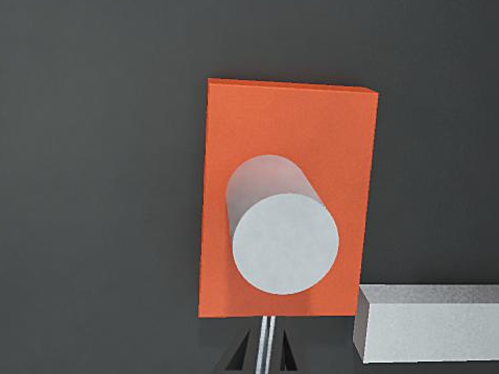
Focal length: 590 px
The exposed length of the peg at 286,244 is 43 millimetres.
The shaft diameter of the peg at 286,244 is 27 millimetres.
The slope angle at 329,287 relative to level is 0°.
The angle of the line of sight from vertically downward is 16°.
